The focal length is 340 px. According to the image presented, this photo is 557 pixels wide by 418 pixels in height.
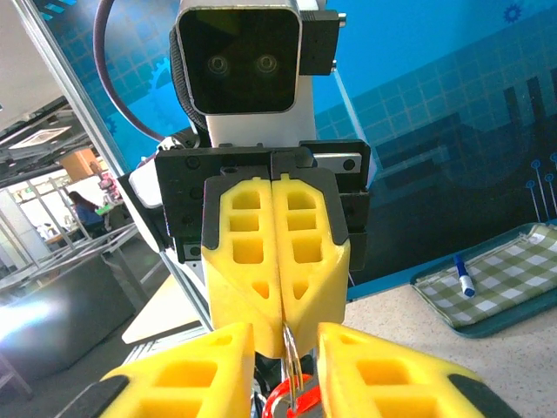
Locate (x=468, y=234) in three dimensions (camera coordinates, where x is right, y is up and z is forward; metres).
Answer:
(0.428, -0.050, 0.766)

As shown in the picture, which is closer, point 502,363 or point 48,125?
point 502,363

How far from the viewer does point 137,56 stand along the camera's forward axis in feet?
2.32

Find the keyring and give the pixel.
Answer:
(293,357)

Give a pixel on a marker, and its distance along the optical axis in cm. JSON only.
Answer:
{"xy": [464, 275], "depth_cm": 64.7}

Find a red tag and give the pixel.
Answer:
(284,402)

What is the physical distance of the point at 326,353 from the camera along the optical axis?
7.2cm

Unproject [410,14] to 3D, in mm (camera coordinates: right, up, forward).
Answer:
(246, 373, 635)

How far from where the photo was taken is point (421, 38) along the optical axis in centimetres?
64.6

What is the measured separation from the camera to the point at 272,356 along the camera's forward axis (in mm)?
98

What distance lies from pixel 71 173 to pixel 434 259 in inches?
189.24

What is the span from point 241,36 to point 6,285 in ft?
14.67

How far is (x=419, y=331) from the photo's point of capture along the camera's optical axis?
60.1cm

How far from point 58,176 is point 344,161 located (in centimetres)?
512.9

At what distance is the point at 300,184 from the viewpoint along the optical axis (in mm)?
131

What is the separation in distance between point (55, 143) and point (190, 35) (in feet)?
17.14

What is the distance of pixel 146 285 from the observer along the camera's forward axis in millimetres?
3485

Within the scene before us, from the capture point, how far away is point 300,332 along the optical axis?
0.10 m

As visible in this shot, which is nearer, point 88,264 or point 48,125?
point 88,264
